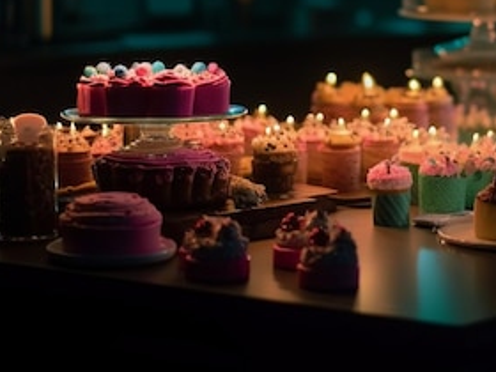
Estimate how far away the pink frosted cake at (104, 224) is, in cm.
373.8
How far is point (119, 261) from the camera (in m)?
3.71
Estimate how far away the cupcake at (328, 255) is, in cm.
350.0
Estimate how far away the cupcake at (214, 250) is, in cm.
357.8
